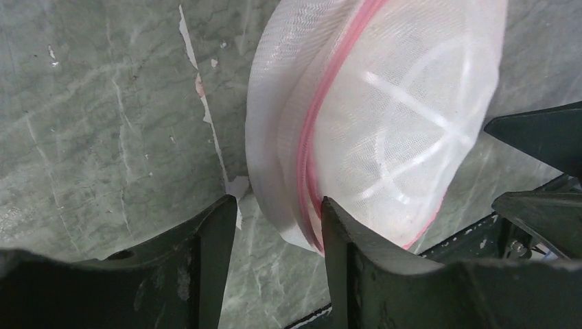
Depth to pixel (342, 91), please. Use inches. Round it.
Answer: 5 inches
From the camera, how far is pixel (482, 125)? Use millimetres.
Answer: 240 millimetres
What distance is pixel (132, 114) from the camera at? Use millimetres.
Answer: 126 millimetres
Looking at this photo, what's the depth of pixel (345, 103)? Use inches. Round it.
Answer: 5 inches
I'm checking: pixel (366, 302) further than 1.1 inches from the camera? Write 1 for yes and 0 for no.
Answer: 1
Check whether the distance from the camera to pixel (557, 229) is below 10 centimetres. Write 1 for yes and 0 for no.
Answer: 0
